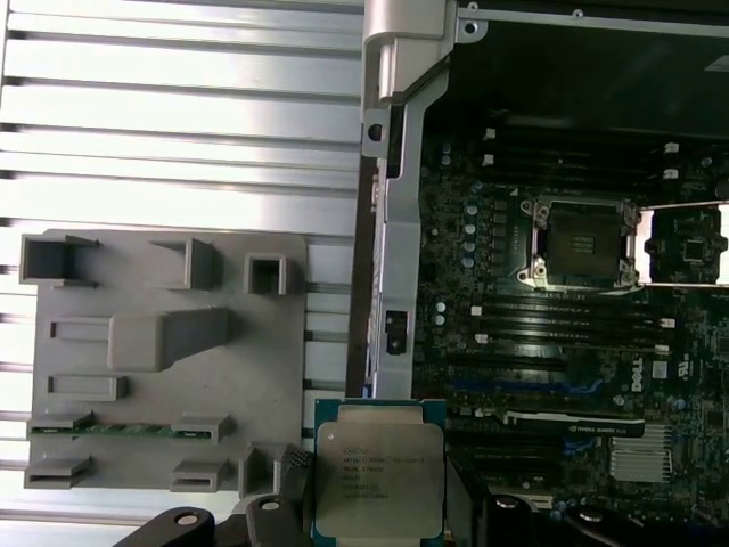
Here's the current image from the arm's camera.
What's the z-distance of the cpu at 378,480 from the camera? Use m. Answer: about 0.143m
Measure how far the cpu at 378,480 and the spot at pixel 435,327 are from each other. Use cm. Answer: about 21.7cm
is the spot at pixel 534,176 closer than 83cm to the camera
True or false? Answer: true
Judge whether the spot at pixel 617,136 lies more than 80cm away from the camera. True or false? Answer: false
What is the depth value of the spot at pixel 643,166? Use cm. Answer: about 35.6cm
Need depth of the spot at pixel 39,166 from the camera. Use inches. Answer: about 14.7in
